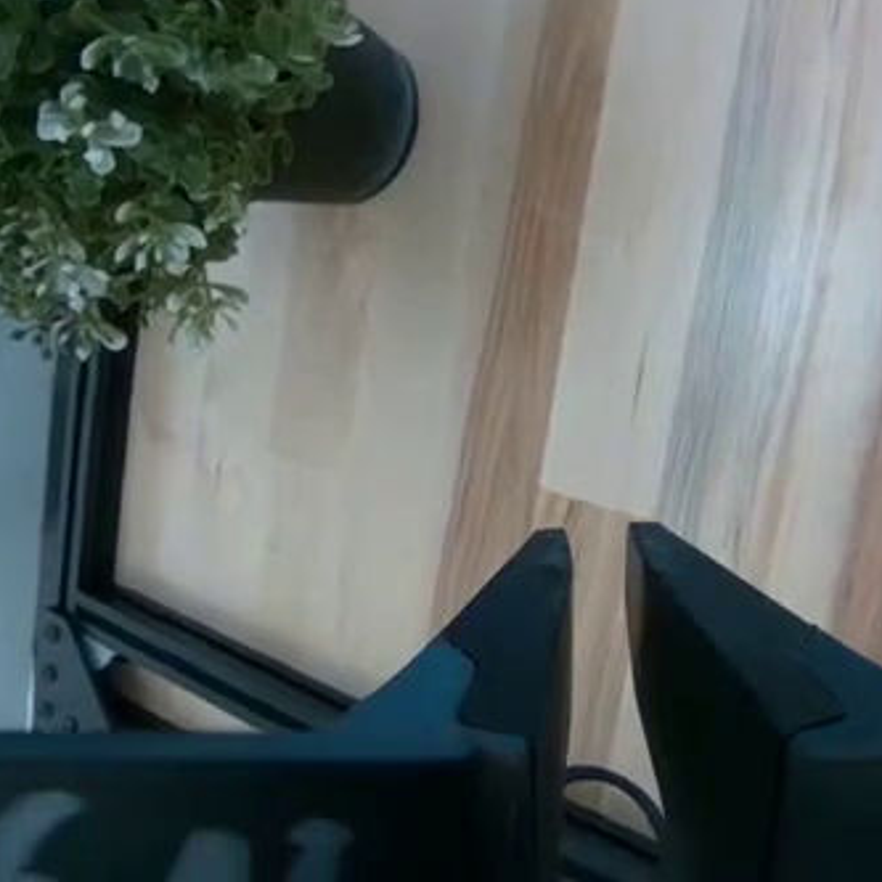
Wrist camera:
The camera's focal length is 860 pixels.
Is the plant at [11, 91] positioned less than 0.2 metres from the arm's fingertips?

Yes.

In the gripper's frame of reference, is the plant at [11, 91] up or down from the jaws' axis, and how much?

Up: 0.058 metres.

